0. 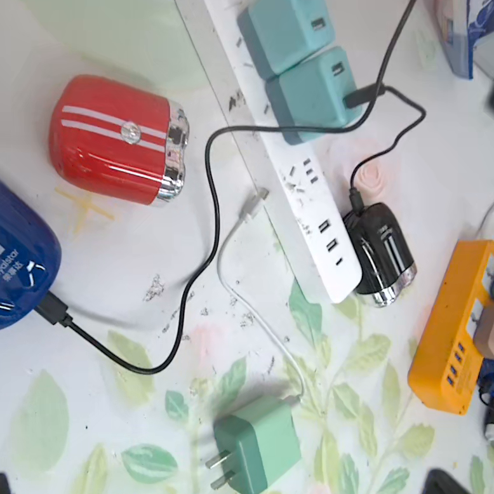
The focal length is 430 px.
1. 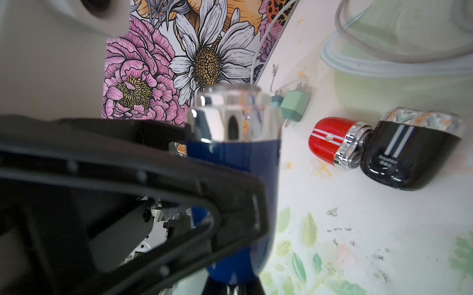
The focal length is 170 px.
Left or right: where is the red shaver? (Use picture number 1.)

right

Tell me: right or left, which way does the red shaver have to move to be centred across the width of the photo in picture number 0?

right

